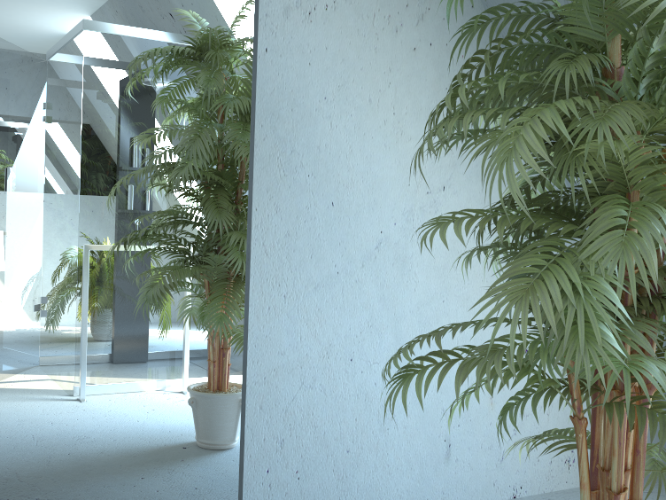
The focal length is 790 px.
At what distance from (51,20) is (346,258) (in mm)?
1152

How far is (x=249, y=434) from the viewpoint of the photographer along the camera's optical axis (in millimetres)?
2434

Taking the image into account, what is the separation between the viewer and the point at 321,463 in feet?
8.44

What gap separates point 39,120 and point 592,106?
141cm

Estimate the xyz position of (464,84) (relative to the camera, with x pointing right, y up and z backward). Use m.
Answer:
(0.26, 0.33, -1.59)

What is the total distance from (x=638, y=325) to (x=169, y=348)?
133cm

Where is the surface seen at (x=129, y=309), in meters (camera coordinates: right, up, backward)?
(-0.59, -0.17, -2.23)

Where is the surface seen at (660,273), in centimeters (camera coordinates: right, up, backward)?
(65, -5, -161)

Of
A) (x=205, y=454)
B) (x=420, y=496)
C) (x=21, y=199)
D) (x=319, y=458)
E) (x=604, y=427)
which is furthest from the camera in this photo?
(x=420, y=496)

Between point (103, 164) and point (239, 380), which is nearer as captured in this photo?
point (103, 164)

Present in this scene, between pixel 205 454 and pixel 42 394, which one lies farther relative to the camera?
pixel 205 454

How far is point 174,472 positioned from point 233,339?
0.43m

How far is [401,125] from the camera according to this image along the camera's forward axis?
2.68 metres

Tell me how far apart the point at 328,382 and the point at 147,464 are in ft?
2.09

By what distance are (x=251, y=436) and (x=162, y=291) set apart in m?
0.54

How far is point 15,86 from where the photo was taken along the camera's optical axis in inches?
80.5

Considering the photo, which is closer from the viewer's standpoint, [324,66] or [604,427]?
[604,427]

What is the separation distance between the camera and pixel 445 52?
9.08ft

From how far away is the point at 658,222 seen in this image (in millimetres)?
1434

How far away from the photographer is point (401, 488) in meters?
2.75

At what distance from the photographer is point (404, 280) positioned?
272 centimetres

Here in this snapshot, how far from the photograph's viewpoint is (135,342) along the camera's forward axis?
7.36 ft

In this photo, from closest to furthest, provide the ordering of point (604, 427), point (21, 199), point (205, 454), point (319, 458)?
point (604, 427), point (21, 199), point (205, 454), point (319, 458)
